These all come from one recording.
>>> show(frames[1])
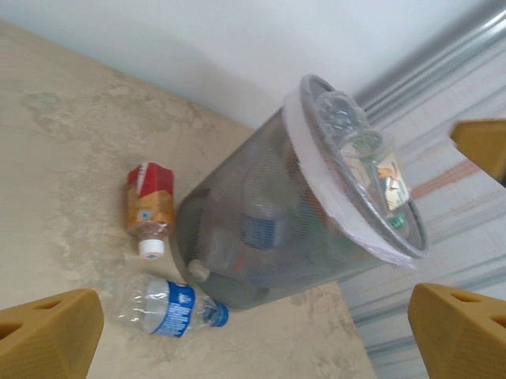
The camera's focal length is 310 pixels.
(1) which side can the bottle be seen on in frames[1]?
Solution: Left.
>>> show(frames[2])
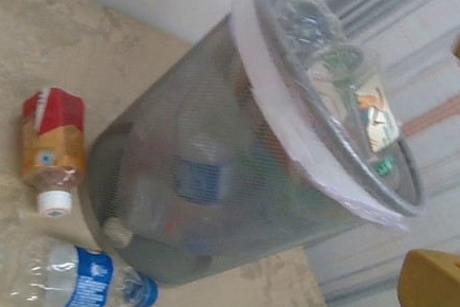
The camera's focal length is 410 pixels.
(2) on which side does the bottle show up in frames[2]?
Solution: Left.
